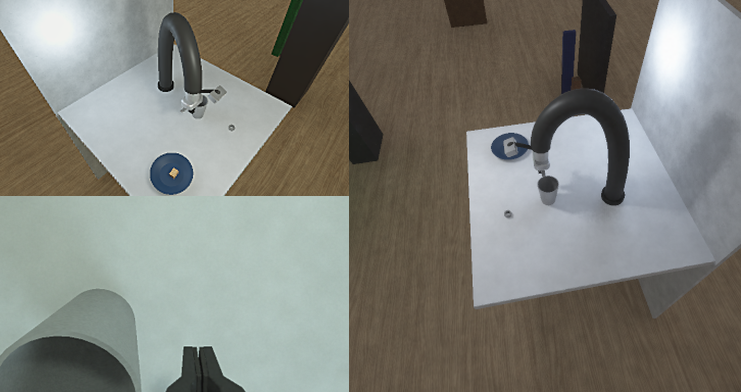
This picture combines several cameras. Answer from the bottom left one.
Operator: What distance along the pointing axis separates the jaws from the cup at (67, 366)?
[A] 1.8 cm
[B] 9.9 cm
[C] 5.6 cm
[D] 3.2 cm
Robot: [C]
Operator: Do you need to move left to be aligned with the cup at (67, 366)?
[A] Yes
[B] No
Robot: [A]
